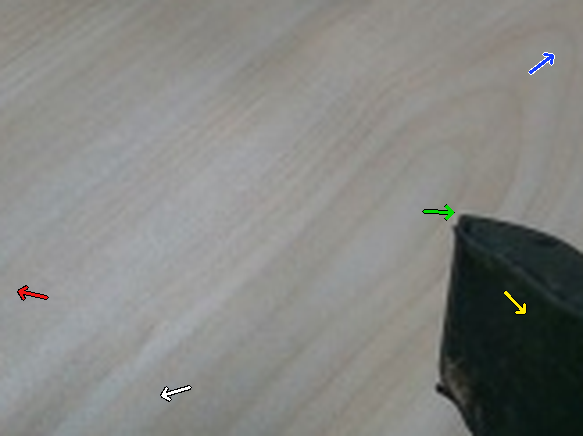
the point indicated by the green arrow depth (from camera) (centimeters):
16.7
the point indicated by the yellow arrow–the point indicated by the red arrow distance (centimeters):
8.5
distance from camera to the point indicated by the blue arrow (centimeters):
20.3
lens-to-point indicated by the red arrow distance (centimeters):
13.3
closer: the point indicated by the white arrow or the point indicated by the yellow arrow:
point indicated by the yellow arrow
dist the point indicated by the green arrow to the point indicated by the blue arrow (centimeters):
6.0
